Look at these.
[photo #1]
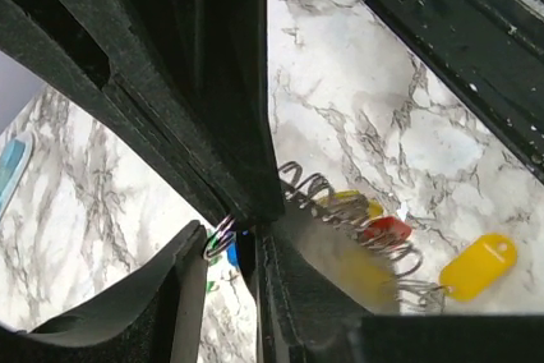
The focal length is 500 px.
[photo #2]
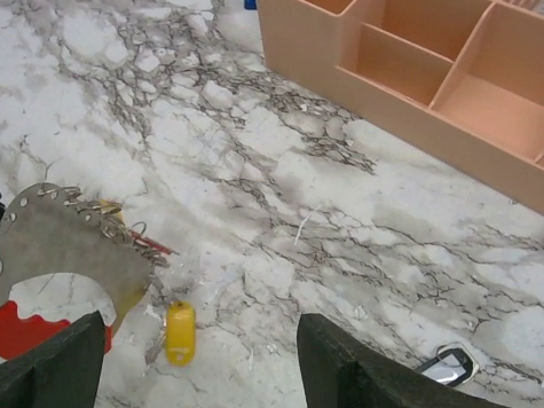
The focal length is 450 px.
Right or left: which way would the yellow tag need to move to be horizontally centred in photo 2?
right
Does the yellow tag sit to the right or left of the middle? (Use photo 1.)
right
